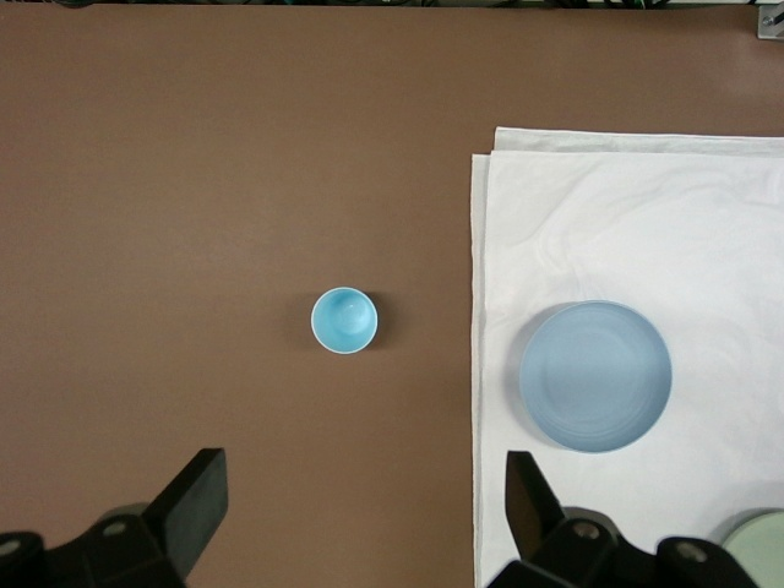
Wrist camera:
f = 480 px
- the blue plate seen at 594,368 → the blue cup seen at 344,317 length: 333 millimeters
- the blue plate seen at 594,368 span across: 191 millimeters
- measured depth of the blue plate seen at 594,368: 619 millimeters
